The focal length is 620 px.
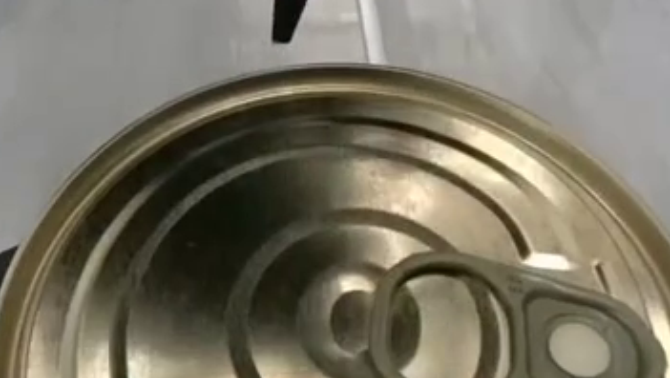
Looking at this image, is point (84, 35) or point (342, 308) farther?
point (84, 35)

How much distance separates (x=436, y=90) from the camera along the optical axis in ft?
0.290

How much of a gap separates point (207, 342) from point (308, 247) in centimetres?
1.7

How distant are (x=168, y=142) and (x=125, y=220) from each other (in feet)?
0.042

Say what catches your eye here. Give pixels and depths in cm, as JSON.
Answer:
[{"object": "gold-lidded tin", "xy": [348, 291], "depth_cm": 7.6}]

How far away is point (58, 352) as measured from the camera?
7.1 cm

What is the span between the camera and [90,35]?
0.592 feet

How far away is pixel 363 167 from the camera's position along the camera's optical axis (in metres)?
0.086

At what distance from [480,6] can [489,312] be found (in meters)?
0.138

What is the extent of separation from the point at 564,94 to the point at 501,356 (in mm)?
112

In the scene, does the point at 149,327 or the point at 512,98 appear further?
the point at 512,98

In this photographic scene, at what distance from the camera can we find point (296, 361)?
7.2cm

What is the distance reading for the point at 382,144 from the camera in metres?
0.087

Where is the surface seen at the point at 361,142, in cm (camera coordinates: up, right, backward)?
(0.7, 0.3, -8.8)

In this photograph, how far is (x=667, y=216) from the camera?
14.4 centimetres

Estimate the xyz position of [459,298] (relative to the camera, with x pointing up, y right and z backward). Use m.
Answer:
(-0.013, 0.014, -0.075)

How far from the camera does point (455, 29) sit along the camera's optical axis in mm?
184
